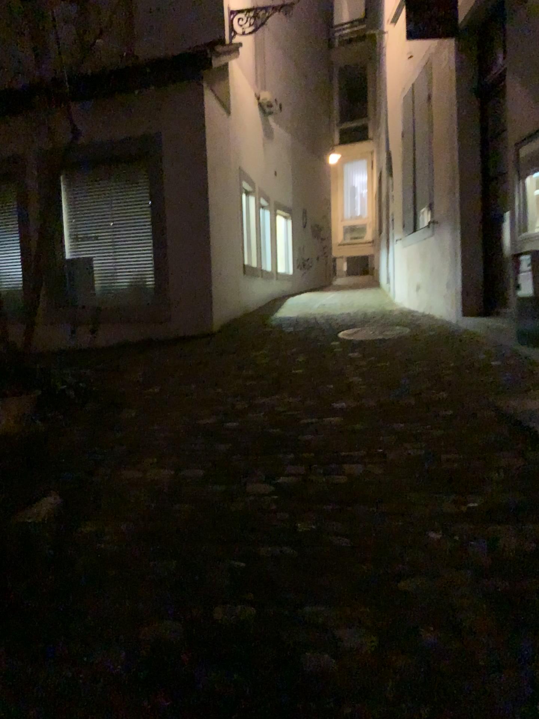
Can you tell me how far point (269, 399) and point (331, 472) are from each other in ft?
3.83

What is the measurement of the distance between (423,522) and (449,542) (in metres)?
0.14

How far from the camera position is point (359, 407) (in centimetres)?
338

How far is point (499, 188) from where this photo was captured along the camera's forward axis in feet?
15.2

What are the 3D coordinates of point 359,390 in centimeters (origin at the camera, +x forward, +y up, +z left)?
(372, -24, -57)

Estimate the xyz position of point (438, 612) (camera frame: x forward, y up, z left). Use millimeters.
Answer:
(1668, -729, -474)

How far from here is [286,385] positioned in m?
3.96

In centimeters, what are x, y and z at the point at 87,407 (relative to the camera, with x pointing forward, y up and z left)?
(365, -34, 111)

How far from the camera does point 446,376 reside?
384 cm

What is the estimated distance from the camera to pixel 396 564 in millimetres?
1873

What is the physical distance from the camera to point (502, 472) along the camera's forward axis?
239 cm

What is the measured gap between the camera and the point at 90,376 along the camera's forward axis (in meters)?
4.36

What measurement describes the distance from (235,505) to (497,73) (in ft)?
13.2

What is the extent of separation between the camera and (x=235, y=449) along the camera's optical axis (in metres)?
2.86

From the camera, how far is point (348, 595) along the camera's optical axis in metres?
1.74

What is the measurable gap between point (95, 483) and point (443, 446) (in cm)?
156
